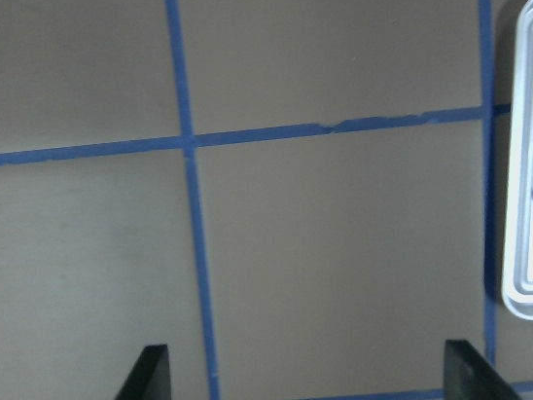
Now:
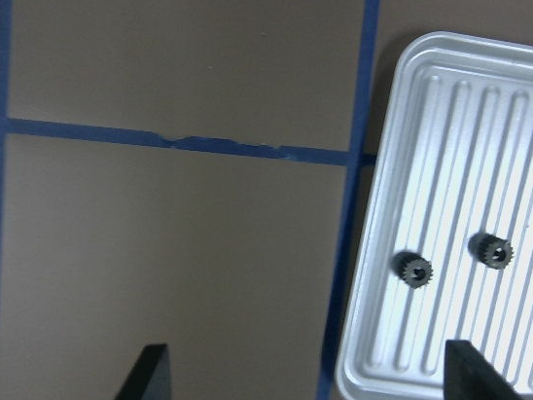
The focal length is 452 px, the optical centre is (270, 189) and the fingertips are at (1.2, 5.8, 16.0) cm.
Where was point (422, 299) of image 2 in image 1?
out of view
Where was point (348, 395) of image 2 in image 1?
[516, 311]
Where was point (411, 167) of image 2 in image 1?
out of view
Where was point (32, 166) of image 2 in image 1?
[220, 171]
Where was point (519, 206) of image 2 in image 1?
out of view
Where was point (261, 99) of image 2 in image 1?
[400, 77]
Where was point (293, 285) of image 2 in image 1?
[451, 229]
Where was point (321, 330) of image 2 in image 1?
[480, 262]
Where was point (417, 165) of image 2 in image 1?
out of view
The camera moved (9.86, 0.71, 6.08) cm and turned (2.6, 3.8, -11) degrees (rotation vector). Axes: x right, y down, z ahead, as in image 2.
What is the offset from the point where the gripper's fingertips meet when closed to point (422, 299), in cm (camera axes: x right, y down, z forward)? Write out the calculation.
Same point in image 1: out of view, so can't triangulate
Depth ≈ 32.4 cm
Right of the camera = (x − centre x) × depth / focal length = (422 − 270) × 32.4 / 452 = 10.9 cm
Down from the camera = (y − centre y) × depth / focal length = (299 − 189) × 32.4 / 452 = 7.9 cm
Offset = (right, down, depth) − fingertips = (10.9, 7.9, 32.4) − (1.2, 5.8, 16.0) = (9.7, 2.1, 16.4) cm
Between the fingers? no
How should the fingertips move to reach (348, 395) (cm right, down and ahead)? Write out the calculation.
Same point in image 1: (516, 311)
Lens distortion: small
Without the rotation = (516, 311) rotated by (-2.6, -3.8, 11) degrees = (453, 370)
Parallax in x = 453 − 348 = 105 px
Pixels from centre = 453 − 270 = 183 px
Depth = (focal length × move right − pixels from centre × move ahead) / parallax = (452 × 9.86 − 183 × 6.08) / 105 = (4456.72 − 1112.64) / 105 = 3344.08 / 105 = 31.8 cm
Right of the camera = (x − centre x) × depth / focal length = (348 − 270) × 31.8 / 452 = 5.5 cm
Down from the camera = (y − centre y) × depth / focal length = (395 − 189) × 31.8 / 452 = 14.5 cm
Offset = (right, down, depth) − fingertips = (5.5, 14.5, 31.8) − (1.2, 5.8, 16.0) = (4.3, 8.7, 15.8) cm
Between the fingers? no
